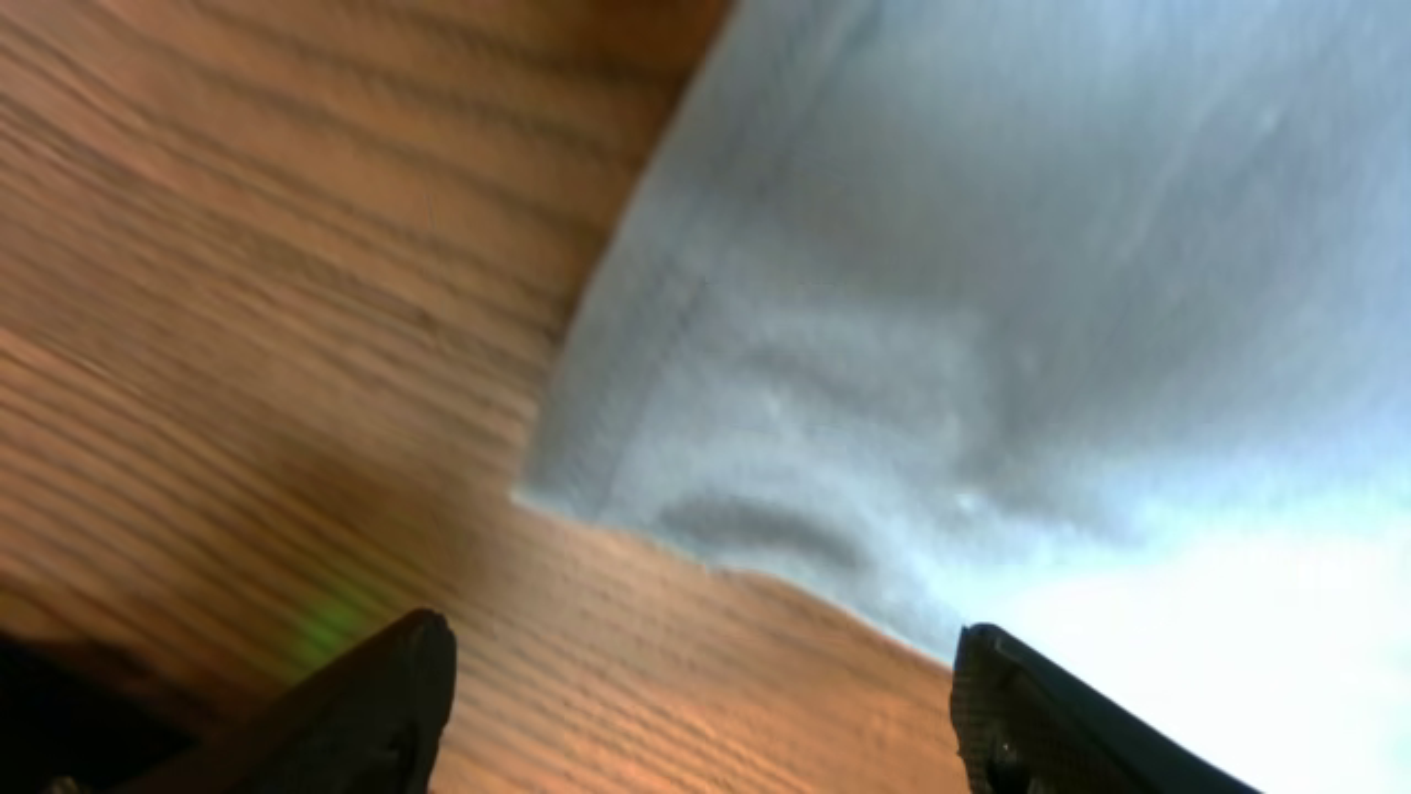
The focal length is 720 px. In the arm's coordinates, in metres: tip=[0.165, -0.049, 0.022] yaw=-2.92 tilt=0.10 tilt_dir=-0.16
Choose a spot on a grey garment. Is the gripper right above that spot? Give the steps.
Grey garment: at (982, 378)
Spot straight below the gripper: (721, 513)
Error right in the image ≈ 0.040 m
Error up in the image ≈ 0.028 m
Image right, in the arm's axes = (cos(yaw), sin(yaw)) = (cos(-2.92), sin(-2.92)) = (-0.976, -0.220)
Image up, in the arm's axes = (-sin(yaw), cos(yaw)) = (0.220, -0.976)
Move = error right × image right + error up × image up = 0.040 × (-0.976, -0.220) + 0.028 × (0.220, -0.976) = (-0.033, -0.036) m
Goal = tip + move = (0.165, -0.049) + (-0.033, -0.036) = (0.132, -0.085) m
Distance to move = √((-0.033)² + (-0.036)²) = 0.049 m
Lined up (within 0.02 m)? 0.049 ≥ 0.02, so no
